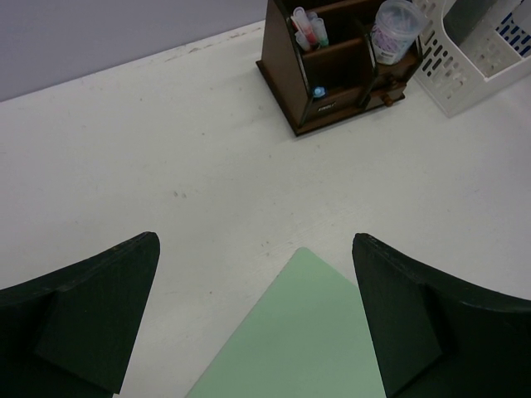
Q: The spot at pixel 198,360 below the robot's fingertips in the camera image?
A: yes
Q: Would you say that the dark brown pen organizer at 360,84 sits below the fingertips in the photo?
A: no
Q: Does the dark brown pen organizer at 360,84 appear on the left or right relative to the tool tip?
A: right
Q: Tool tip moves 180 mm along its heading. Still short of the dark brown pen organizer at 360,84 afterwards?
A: yes
